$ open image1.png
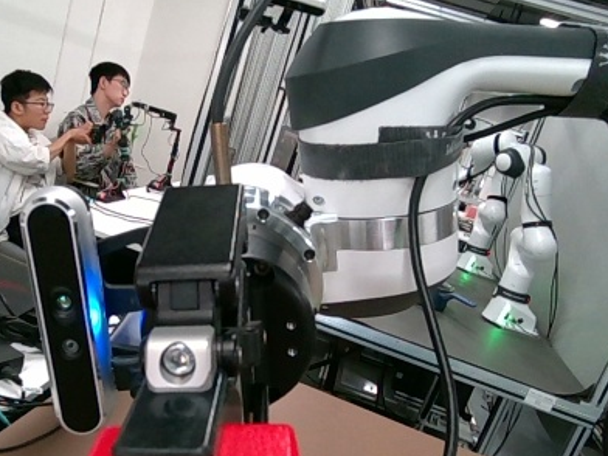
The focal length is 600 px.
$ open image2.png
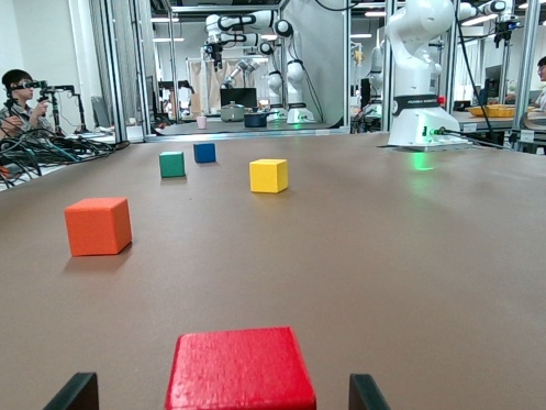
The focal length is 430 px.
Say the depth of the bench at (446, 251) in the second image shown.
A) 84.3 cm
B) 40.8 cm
B)
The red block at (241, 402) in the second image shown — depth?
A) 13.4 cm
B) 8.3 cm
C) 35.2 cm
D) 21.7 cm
A)
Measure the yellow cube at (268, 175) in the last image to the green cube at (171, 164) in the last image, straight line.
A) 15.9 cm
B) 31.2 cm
B)
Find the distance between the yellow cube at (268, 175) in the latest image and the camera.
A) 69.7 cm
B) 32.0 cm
A)
